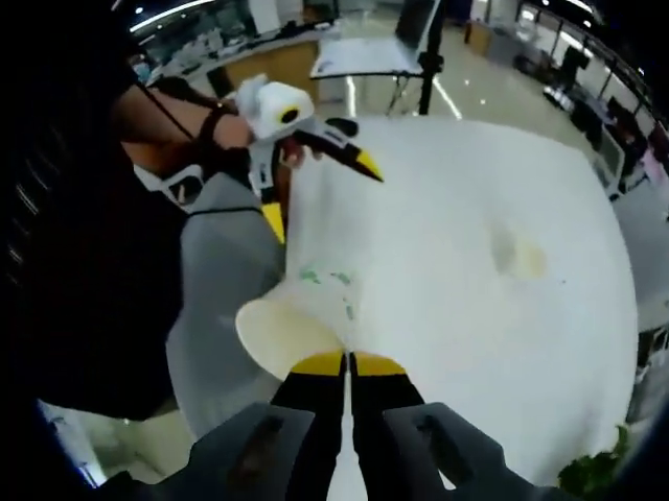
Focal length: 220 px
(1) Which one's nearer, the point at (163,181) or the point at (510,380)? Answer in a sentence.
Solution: Of the point at (163,181) and the point at (510,380), nearest the camera position is the point at (510,380).
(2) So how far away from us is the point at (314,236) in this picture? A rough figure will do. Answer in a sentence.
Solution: The estimated depth of the point at (314,236) from the camera is 392 mm.
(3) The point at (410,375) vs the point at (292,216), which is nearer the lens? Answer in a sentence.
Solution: Of the point at (410,375) and the point at (292,216), nearest the camera position is the point at (410,375).
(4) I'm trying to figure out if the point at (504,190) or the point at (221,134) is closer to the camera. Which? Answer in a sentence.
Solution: Between the point at (504,190) and the point at (221,134), the one that comes first in depth is the point at (221,134).
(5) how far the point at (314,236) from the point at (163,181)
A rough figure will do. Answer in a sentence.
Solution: The distance separating the point at (314,236) and the point at (163,181) is roughly 789 mm.
